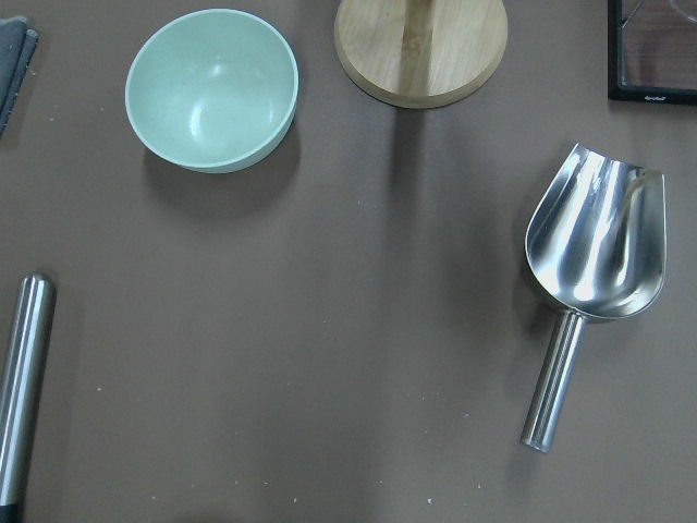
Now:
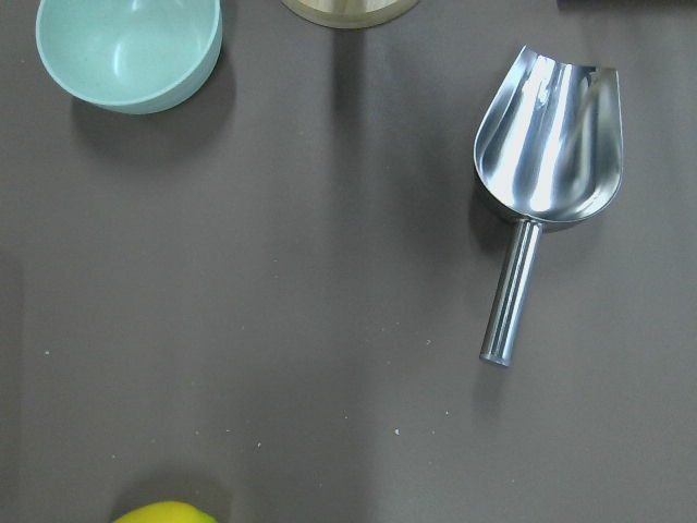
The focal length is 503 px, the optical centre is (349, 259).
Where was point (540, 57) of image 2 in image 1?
[591, 153]
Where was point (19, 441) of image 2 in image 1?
[64, 473]
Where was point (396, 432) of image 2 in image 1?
[429, 501]
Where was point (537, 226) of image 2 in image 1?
[581, 318]
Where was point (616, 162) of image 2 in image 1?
[659, 264]
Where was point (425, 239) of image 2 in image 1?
[469, 314]
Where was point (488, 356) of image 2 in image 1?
[528, 442]
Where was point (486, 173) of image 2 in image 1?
[534, 261]
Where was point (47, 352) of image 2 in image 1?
[99, 389]
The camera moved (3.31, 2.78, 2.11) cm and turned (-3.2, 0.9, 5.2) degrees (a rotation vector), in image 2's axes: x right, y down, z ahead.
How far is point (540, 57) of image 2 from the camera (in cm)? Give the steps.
Same point in image 1: (591, 153)
Lens distortion: small
Corrected for the turn = (591, 153) rotated by (3.2, -0.9, -5.2) degrees = (573, 103)
Disparity in y = 103 − 57 = 46 px
Pixels from centre = 103 − 259 = -156 px
Depth = (focal length × move down − pixels from centre × move ahead) ÷ disparity = (503 × 2.78 − (-156) × 2.11) ÷ 46 = (1398.34 − (-329.16)) ÷ 46 = 1727.5 ÷ 46 = 37.6 cm
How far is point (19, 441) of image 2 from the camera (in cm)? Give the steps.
Same point in image 1: (64, 473)
Lens distortion: small
Corrected for the turn = (64, 473) rotated by (3.2, -0.9, -5.2) degrees = (79, 467)
Disparity in x = 79 − 19 = 60 px
Pixels from centre = 79 − 349 = -270 px
Depth = (focal length × move right − pixels from centre × move ahead) ÷ disparity = (503 × 3.31 − (-270) × 2.11) ÷ 60 = (1664.93 − (-569.7)) ÷ 60 = 2234.63 ÷ 60 = 37.2 cm
